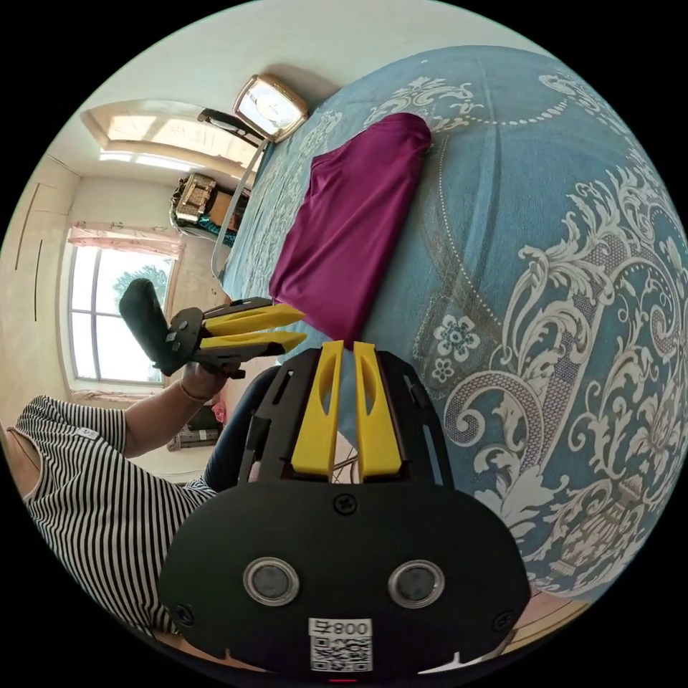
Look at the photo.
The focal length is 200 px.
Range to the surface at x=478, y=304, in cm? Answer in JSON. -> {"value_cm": 14.3}
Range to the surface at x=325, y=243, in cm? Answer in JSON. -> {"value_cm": 29.4}
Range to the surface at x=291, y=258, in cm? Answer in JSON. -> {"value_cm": 33.8}
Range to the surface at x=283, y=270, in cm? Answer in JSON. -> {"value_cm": 34.9}
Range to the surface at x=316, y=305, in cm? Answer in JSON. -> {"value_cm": 28.7}
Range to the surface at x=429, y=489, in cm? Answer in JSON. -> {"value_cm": 4.7}
